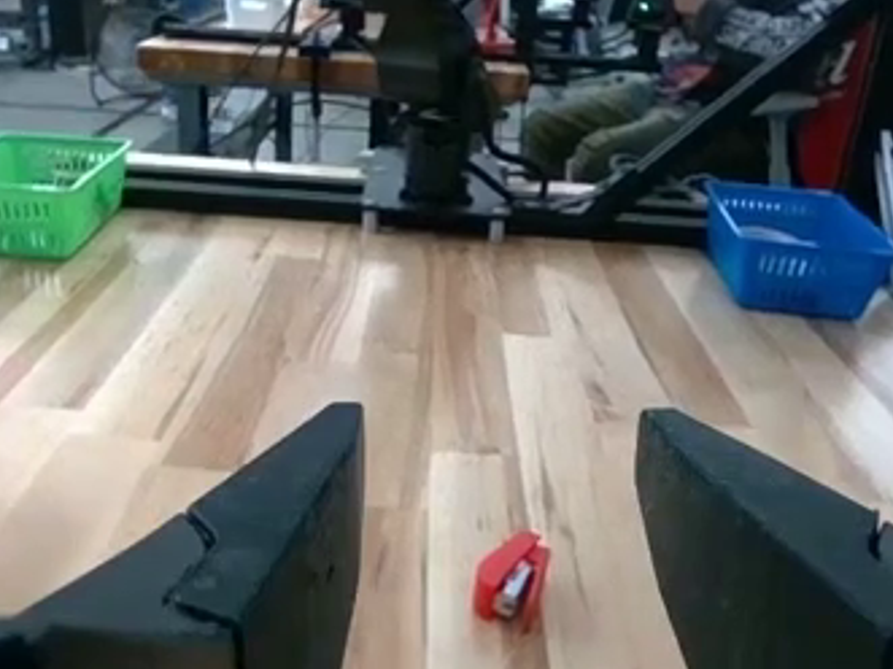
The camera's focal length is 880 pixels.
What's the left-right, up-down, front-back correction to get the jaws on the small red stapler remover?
2.3 cm to the right / 15.3 cm down / 18.6 cm forward.
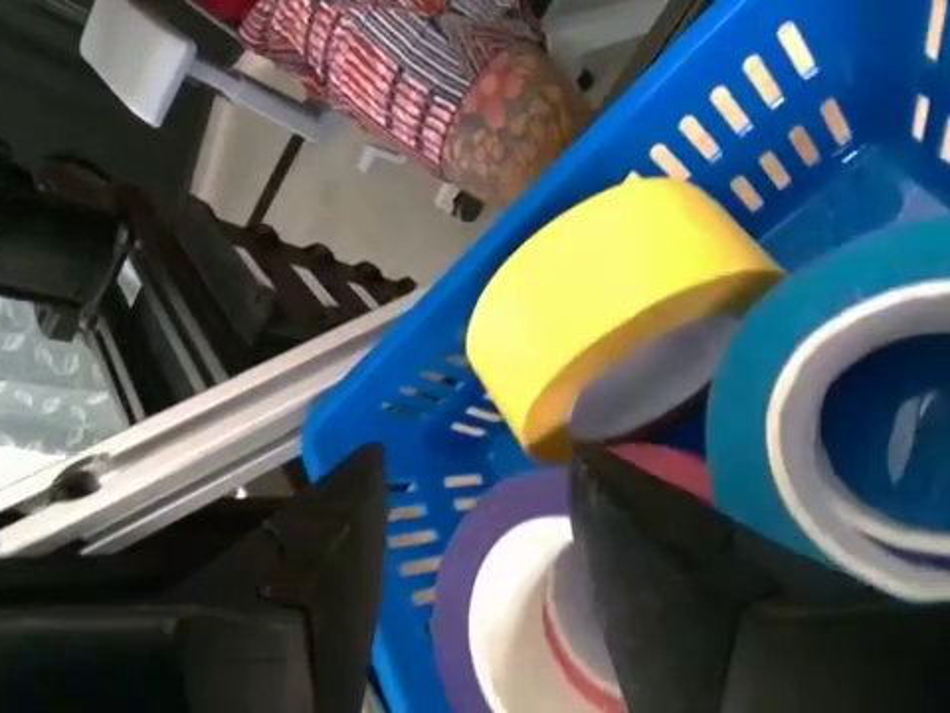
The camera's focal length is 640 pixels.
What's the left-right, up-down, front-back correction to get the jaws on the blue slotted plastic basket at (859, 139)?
9.2 cm to the right / 5.1 cm up / 6.4 cm forward.
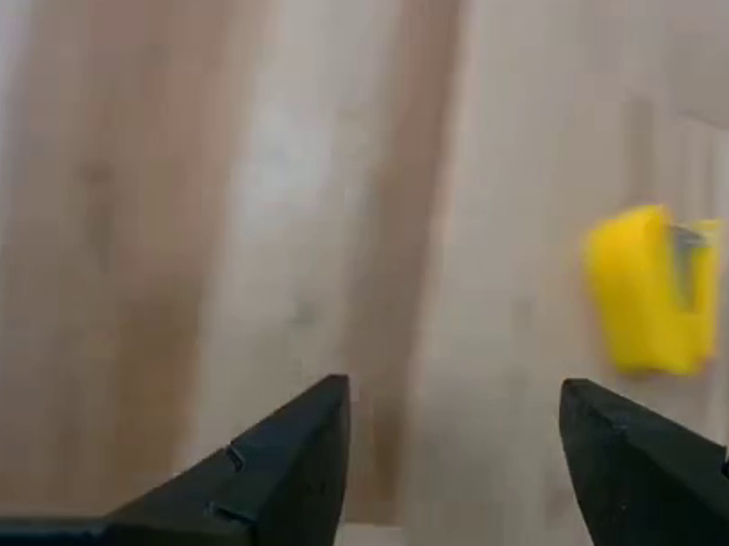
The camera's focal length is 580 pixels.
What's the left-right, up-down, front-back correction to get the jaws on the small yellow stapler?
4.6 cm to the right / 2.3 cm up / 3.4 cm forward.
